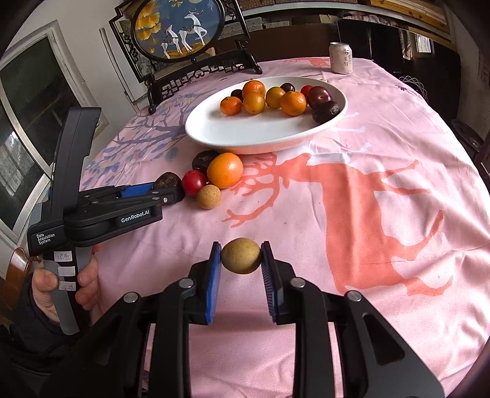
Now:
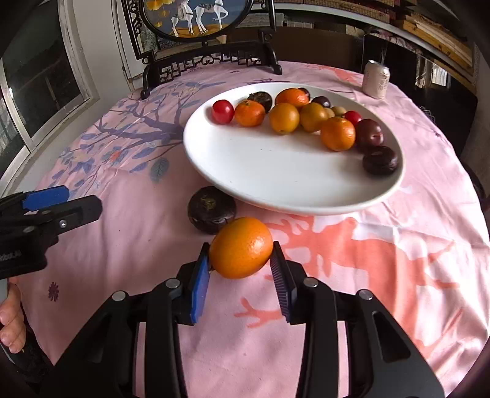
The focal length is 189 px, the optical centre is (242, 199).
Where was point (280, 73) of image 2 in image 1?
[261, 72]
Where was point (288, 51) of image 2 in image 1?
[269, 52]
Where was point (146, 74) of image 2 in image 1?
[150, 94]
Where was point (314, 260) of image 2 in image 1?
[276, 180]
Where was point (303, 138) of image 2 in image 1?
[271, 113]
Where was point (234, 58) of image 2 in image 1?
[221, 68]
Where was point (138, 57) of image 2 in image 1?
[140, 81]
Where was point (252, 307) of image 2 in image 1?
[234, 213]
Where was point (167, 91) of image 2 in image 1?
[170, 105]
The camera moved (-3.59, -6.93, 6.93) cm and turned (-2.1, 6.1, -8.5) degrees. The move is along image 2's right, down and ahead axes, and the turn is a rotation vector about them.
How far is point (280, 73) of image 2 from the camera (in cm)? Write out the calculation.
In image 1: (261, 72)
Lens distortion: too large to triangulate
Depth by eye ≈ 40.6 cm
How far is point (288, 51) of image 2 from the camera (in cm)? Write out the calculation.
In image 1: (269, 52)
Lens distortion: too large to triangulate
Depth by eye ≈ 84.1 cm
